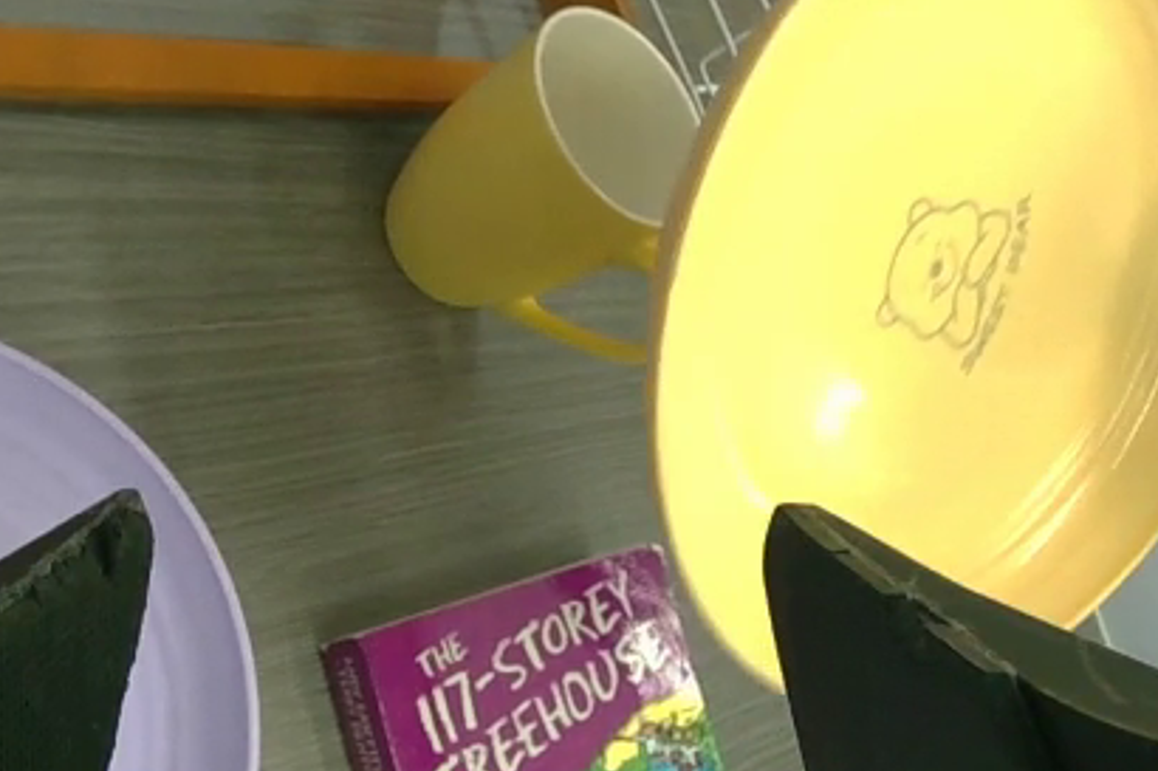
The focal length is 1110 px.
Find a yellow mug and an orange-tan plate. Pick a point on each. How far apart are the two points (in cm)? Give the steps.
Yellow mug: pixel (535, 187), depth ≈ 35.0 cm
Orange-tan plate: pixel (1012, 139), depth ≈ 25.1 cm
Gap in the image plane ≈ 10.5 cm
Depth gap = 35.0 − 25.1 = 9.9 cm
Total distance = √(gap in the image plane² + depth gap²) = √(10.5² + 9.9²) = 14.4 cm
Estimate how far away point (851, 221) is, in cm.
23.1
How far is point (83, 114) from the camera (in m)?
0.349
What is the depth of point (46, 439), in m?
0.280
